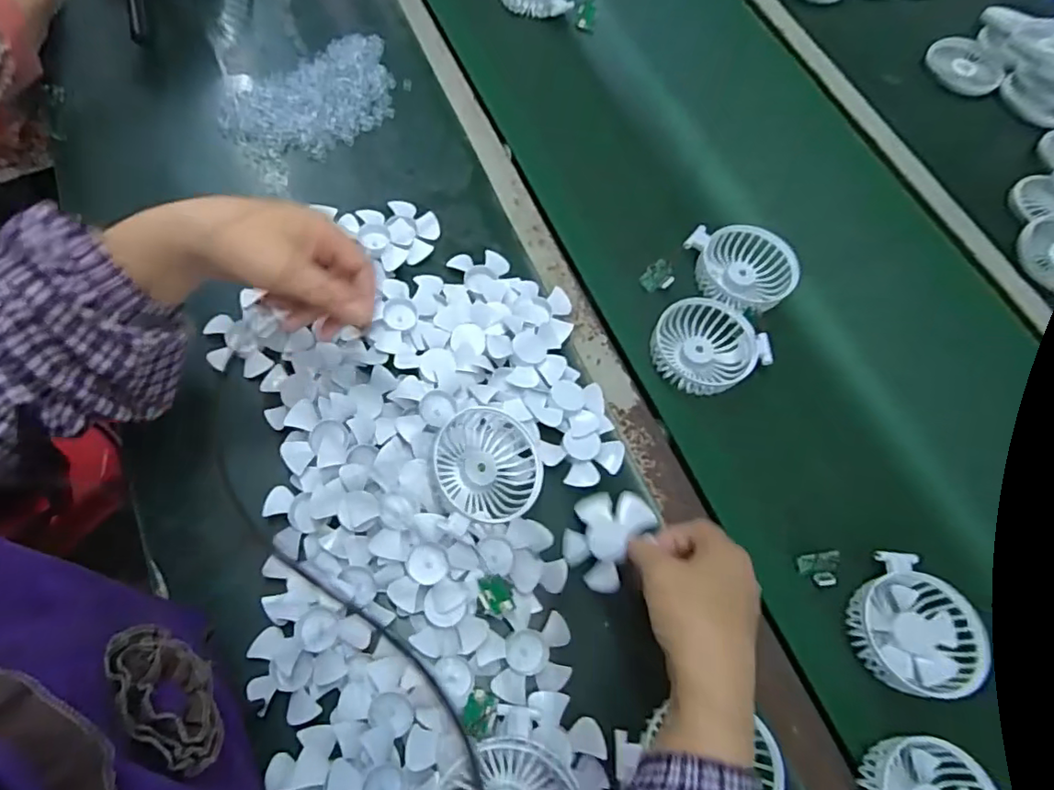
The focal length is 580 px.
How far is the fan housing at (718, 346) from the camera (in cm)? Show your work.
Edge pixels: (649, 346), (770, 346)
Physical size: about 11.0 cm
Apparent size = 770 - 649 = 121 px
Depth = focal length * physical size / apparent size = 580 * 11.0 / 121 = 52.7 cm
